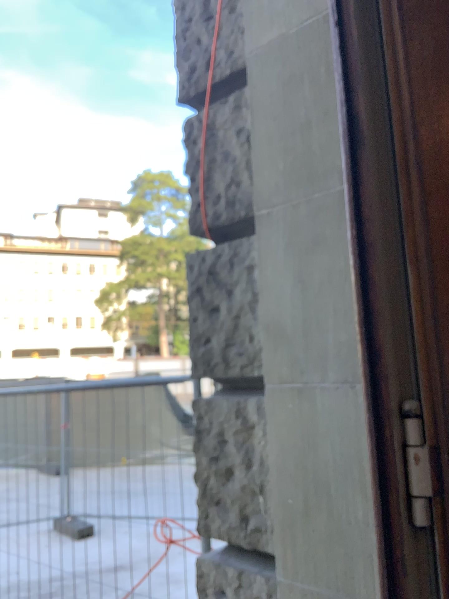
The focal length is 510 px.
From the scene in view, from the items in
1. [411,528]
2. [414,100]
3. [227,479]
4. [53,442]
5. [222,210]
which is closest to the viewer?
[411,528]

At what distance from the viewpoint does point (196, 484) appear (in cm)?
169

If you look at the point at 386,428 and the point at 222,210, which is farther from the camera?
the point at 222,210

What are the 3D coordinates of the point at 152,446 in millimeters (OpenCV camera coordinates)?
(-317, 683, 2254)

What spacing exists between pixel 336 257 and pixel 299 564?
2.63 feet

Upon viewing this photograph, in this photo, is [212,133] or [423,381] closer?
[423,381]

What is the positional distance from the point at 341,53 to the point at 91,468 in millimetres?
2100

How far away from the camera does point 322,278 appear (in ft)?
4.40

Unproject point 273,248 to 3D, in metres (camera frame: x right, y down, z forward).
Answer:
(0.14, -0.13, 1.46)

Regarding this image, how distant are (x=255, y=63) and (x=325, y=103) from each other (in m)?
0.32

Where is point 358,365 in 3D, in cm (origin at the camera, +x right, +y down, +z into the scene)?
(33, 17, 123)

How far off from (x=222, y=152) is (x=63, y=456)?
5.68ft

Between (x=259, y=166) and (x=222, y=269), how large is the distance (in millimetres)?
359

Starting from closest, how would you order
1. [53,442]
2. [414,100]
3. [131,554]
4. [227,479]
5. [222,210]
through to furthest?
[414,100] < [227,479] < [222,210] < [131,554] < [53,442]

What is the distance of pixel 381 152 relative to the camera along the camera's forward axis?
1114 millimetres

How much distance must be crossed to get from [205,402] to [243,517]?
37 centimetres

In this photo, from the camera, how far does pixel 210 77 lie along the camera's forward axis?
1.81 m

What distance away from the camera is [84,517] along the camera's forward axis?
2.39 m

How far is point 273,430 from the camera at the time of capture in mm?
1444

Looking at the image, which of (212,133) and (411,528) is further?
(212,133)

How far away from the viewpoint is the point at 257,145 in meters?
1.54

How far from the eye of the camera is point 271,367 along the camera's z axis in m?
1.43

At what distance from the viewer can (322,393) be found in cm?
131
